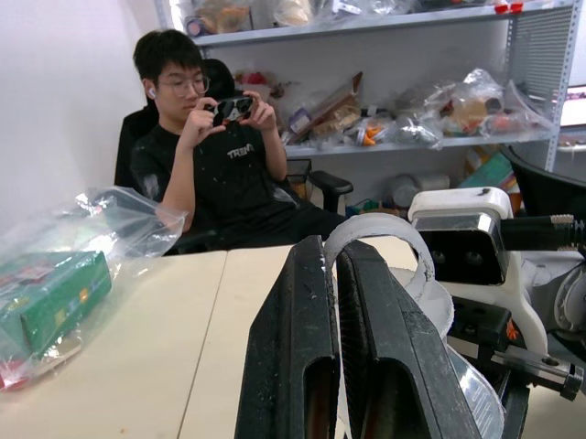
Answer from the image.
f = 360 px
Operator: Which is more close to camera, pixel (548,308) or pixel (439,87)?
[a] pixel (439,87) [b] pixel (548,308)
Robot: [b]
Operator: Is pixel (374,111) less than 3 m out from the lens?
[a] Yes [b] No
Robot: [a]
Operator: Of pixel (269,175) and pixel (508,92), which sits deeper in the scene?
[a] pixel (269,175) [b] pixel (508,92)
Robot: [b]
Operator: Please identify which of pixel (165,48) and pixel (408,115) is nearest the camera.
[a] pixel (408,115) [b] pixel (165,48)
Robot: [b]
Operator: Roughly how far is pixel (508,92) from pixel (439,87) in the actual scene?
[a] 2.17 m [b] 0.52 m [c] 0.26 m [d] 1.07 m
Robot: [c]
